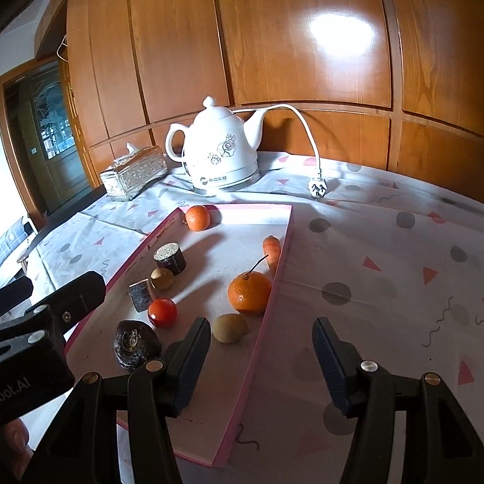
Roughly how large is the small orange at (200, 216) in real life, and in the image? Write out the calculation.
Physical size ≈ 3.5 cm
Edge pixels: (186, 222), (209, 214)
Size in the image = √((209 − 186)² + (222 − 214)²) = 24 px
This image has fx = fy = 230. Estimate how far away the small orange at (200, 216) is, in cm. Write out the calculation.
Distance = focal length × physical size ÷ size in the image = 230 × 3.5 ÷ 24 = 33.5 cm
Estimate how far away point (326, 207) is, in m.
0.32
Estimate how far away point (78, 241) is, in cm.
39.4
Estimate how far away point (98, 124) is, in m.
0.77
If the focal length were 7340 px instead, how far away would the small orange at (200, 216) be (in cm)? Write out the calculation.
Distance = focal length × physical size ÷ size in the image = 7340 × 3.5 ÷ 24 = 1070.4 cm
